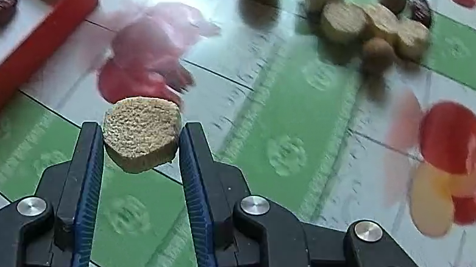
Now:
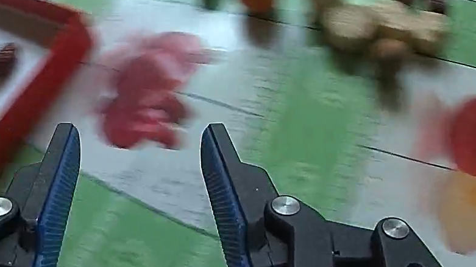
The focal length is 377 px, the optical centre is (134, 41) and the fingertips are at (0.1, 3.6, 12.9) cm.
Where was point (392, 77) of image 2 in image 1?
[377, 73]
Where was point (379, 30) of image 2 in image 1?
[368, 29]
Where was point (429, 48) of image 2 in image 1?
[411, 54]
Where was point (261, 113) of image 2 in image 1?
[255, 88]
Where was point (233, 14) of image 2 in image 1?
out of view
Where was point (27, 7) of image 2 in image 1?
out of view
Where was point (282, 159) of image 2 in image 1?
[272, 131]
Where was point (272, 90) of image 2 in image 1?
[267, 68]
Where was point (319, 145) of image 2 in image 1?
[307, 123]
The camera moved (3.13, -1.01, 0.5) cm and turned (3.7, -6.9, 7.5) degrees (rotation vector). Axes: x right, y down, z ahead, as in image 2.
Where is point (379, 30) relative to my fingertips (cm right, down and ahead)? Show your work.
Match in image 1: (368, 29)
Lens distortion: noticeable, but triangulation still works here
Corrected for the turn = (368, 29) rotated by (-3.7, 6.9, -7.5) degrees = (433, 17)
Disparity in x = 433 − 379 = 54 px
Pixels from centre = 433 − 134 = 299 px
Depth = (focal length × move right − pixels from centre × move ahead) / disparity = (377 × 3.13 − 299 × 0.5) / 54 = (1180.01 − 149.5) / 54 = 1030.51 / 54 = 19.1 cm
Right of the camera ≈ 14.6 cm
Down from the camera ≈ -0.6 cm
Offset = (right, down, depth) − fingertips = (14.6, -0.6, 19.1) − (0.1, 3.6, 12.9) = (14.5, -4.2, 6.2) cm
Between the fingers? no
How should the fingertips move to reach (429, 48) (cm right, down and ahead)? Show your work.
Match in image 1: (411, 54)
Lens distortion: noticeable, but triangulation still works here
Corrected for the turn = (411, 54) rotated by (-3.7, 6.9, -7.5) degrees = (489, 38)
Disparity in x = 489 − 429 = 60 px
Pixels from centre = 489 − 134 = 355 px
Depth = (focal length × move right − pixels from centre × move ahead) / disparity = (377 × 3.13 − 355 × 0.5) / 60 = (1180.01 − 177.5) / 60 = 1002.51 / 60 = 16.7 cm
Right of the camera ≈ 16.9 cm
Down from the camera ≈ 0.4 cm
Offset = (right, down, depth) − fingertips = (16.9, 0.4, 16.7) − (0.1, 3.6, 12.9) = (16.8, -3.2, 3.8) cm
Between the fingers? no
